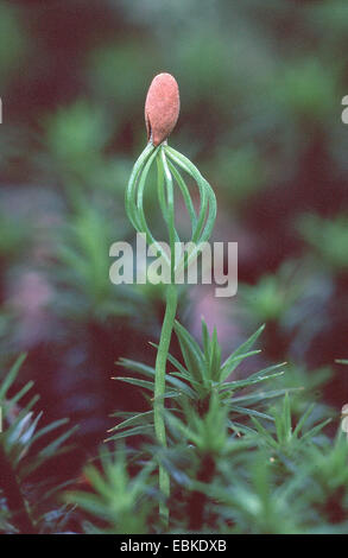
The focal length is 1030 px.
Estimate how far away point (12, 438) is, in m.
0.067
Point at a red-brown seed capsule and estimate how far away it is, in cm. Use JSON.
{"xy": [162, 107], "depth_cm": 6.5}
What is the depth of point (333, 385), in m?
0.086
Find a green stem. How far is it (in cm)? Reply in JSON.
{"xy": [160, 388], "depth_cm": 6.5}
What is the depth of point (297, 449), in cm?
6.5
